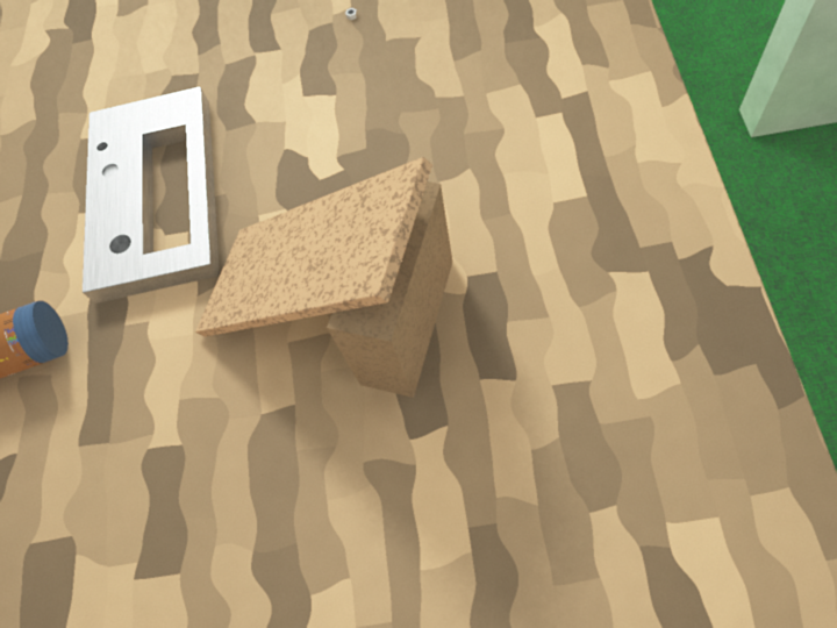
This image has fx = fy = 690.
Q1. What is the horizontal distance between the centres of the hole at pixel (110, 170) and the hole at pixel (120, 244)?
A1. about 7.9 centimetres

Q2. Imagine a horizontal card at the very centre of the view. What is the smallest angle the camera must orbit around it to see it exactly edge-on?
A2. about 64 degrees

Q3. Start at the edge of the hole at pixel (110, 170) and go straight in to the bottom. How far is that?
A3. about 0.3 centimetres

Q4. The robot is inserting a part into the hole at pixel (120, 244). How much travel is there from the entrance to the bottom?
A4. about 1.0 centimetres

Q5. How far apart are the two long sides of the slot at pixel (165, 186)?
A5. about 4.0 centimetres

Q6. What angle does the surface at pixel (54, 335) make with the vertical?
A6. about 0 degrees

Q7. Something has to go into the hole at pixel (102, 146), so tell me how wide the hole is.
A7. about 1.0 centimetres

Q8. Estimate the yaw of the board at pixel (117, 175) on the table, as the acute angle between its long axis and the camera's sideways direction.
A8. about 80 degrees

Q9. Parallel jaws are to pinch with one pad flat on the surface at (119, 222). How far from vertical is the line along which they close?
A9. about 0 degrees

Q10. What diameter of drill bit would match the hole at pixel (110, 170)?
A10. about 1.5 centimetres

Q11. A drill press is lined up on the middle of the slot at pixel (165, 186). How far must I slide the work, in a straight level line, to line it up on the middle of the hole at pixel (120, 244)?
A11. about 6.1 centimetres

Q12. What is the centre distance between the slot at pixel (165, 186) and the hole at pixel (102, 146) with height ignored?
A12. about 8.1 centimetres

